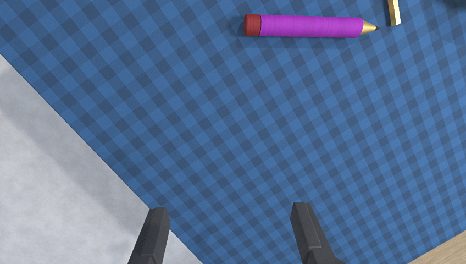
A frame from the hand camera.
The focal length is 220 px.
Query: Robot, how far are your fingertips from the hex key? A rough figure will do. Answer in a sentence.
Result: The hex key is located 25 cm from the end effector's fingertips.
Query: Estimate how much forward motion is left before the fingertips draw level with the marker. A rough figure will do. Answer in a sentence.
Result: The remaining forward travel before the fingers are even with the marker is 14 cm.
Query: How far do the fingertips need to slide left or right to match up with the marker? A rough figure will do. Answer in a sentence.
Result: The lateral offset of the marker from the gripper fingertips is 7 cm to the right.
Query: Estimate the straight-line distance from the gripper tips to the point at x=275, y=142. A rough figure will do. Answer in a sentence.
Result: The gap between the jaw tips and the point at x=275, y=142 is about 14 cm.
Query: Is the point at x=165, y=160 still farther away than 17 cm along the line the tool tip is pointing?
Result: No.
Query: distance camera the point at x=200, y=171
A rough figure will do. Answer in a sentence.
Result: In camera coordinates, the point at x=200, y=171 has a depth of 25 cm.
